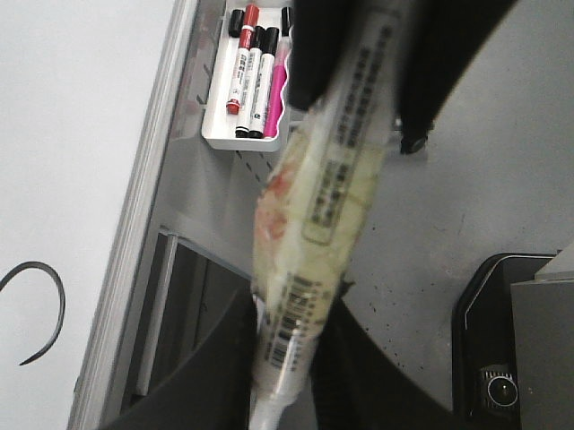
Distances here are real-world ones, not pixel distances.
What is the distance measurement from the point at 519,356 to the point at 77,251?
74.4cm

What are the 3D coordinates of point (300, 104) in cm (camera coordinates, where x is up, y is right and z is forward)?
(1.7, 0.2, 8.3)

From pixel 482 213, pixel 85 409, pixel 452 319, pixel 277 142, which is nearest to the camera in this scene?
pixel 85 409

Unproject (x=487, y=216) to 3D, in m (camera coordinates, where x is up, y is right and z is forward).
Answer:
(-0.045, 0.464, 1.034)

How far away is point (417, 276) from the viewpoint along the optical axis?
102.4cm

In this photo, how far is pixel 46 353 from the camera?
25.0cm

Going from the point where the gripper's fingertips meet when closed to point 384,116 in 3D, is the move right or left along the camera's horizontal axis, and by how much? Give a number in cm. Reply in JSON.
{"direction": "right", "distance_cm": 1.7}

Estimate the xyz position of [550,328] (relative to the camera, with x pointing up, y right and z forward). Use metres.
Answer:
(-0.197, 0.394, 0.670)

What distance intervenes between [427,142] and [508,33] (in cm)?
38.4

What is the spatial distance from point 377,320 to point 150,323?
2.378ft

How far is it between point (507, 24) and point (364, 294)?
82.2 cm

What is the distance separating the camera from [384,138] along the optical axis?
8.0 centimetres

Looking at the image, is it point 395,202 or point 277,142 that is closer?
point 277,142

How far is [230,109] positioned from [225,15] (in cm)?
12.3

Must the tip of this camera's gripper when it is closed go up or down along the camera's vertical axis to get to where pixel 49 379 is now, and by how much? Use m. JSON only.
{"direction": "down", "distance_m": 0.069}

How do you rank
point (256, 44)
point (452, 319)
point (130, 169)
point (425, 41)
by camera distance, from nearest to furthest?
point (425, 41) → point (130, 169) → point (256, 44) → point (452, 319)

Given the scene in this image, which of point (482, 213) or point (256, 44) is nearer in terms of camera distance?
point (256, 44)

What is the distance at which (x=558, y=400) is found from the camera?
632mm

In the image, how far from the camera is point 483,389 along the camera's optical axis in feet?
2.545

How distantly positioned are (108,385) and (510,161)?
1.046 metres

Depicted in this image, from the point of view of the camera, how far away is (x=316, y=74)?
7.7 centimetres

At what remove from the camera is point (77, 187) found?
27.5 cm

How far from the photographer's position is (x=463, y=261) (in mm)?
1011

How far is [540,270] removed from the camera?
2.704ft

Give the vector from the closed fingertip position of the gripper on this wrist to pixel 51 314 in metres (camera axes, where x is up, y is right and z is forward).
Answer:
(-0.034, -0.134, 0.139)

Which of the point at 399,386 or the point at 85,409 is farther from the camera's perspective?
the point at 85,409

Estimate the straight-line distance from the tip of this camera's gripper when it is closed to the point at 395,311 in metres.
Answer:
0.953
